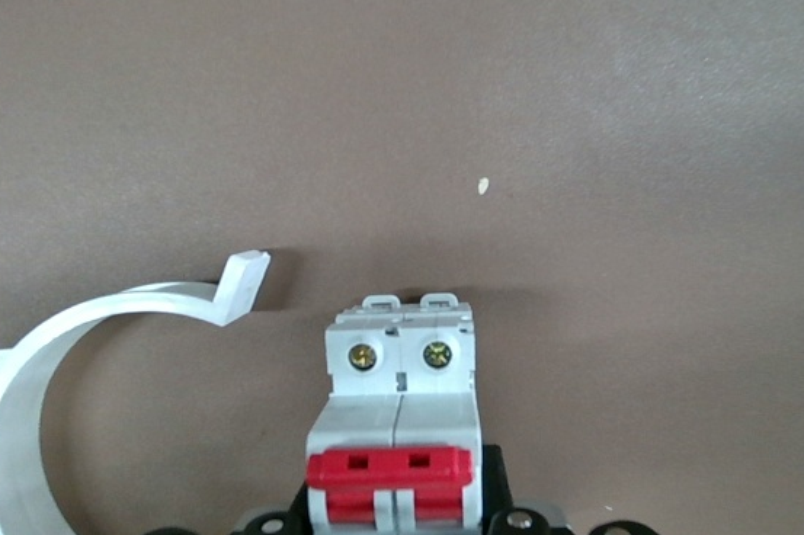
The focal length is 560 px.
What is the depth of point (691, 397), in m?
0.180
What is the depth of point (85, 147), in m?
0.176
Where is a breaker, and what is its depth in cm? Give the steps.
Position in the image: (393, 477)
Endpoints: (307, 458), (479, 454)
Size in pixels = sqrt((479 - 307)^2 + (458 - 454)^2) = 172 px
Physical size ≈ 3.6 cm
Distance from the camera = focal length * physical size / size in pixels = 560 * 3.6 / 172 = 11.7 cm
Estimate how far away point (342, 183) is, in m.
0.175
